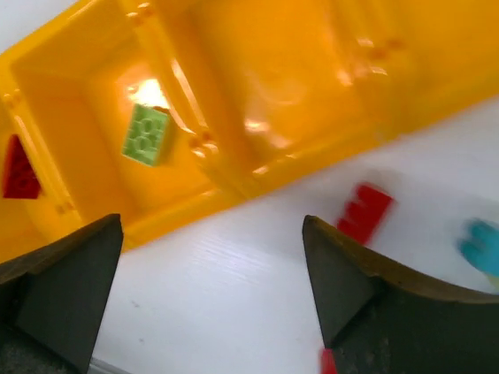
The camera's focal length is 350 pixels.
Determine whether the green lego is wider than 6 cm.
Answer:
no
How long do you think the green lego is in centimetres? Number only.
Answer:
4.7
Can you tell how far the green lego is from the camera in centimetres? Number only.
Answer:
29.4
